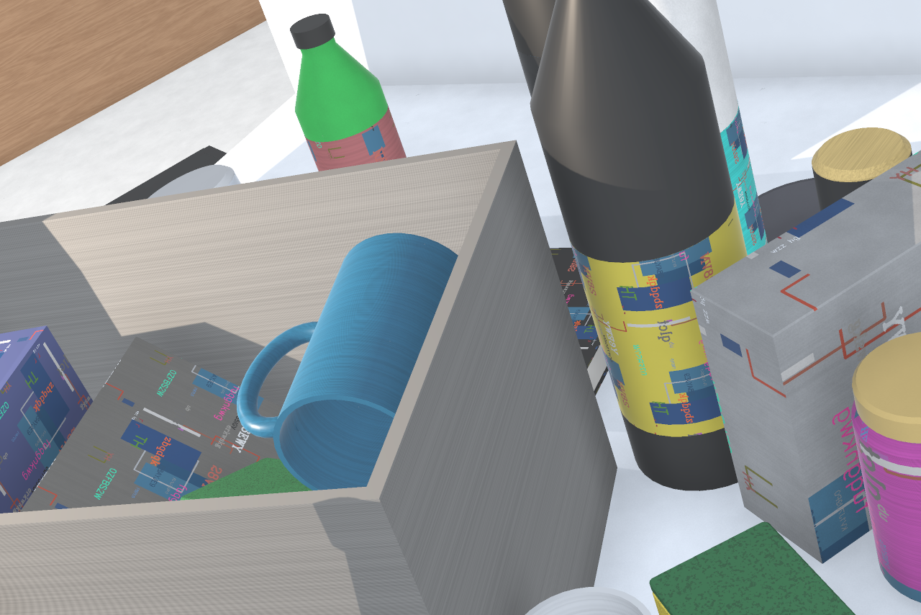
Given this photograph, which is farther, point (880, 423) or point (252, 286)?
point (252, 286)

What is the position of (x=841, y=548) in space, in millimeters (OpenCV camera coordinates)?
(193, 122, 721)

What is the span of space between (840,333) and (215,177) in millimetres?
549

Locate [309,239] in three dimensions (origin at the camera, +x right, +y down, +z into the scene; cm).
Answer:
(-8.2, -3.7, 76.9)

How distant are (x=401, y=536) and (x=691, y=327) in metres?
0.26

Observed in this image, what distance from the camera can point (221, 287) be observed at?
31.63 inches

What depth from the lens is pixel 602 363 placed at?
0.90m

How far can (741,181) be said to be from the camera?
81.6cm

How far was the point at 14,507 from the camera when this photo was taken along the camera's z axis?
73.4cm

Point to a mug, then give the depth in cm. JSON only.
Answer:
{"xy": [351, 361], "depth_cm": 63.4}

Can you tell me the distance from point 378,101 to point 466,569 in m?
0.53

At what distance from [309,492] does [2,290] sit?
15.44 inches

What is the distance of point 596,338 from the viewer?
0.90 meters

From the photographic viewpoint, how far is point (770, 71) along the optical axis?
1.17 metres

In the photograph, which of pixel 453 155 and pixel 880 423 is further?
pixel 453 155

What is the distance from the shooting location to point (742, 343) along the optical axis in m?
0.67

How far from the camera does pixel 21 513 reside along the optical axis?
568mm

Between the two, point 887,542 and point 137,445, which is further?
point 137,445
